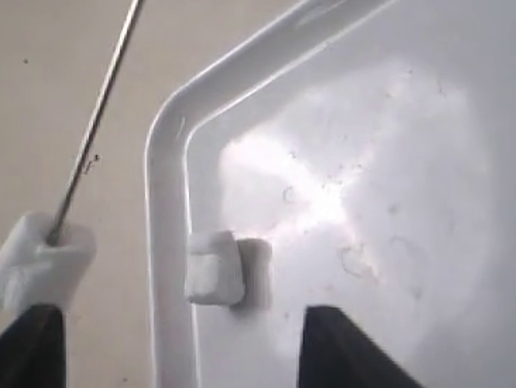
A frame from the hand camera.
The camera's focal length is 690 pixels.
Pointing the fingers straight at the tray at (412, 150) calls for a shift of 69 mm right and 5 mm up.
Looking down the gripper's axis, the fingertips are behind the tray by 94 mm.
